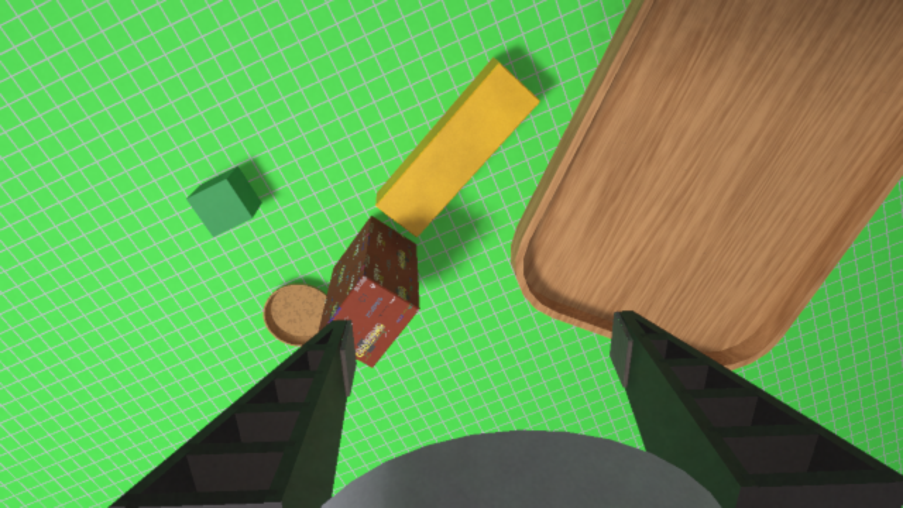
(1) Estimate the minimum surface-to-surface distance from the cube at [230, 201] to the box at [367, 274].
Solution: Approx. 7 centimeters
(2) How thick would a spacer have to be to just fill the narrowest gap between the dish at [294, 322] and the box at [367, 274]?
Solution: Approx. 2 centimeters
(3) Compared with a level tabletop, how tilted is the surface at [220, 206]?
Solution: Approx. 0 degrees
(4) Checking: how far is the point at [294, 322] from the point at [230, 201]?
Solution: Approx. 12 centimeters
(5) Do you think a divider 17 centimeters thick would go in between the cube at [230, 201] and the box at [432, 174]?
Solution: No
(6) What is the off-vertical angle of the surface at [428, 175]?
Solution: Approx. 90 degrees
